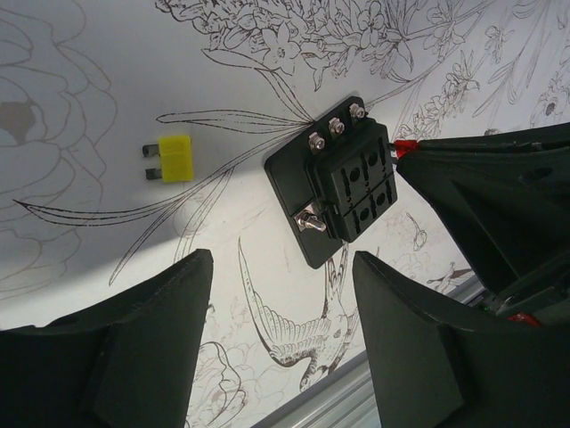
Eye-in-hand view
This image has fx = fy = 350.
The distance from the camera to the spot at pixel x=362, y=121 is one hundred ninety-five millimetres.
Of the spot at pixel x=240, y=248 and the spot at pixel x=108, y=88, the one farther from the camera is the spot at pixel x=240, y=248.
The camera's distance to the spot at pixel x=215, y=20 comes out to one hundred thirty-six millimetres.
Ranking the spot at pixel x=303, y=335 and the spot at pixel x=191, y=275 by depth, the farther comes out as the spot at pixel x=303, y=335.
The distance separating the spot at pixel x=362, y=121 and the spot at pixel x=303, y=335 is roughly one hundred fifty-two millimetres.
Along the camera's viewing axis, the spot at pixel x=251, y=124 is one hundred sixty-three millimetres out.
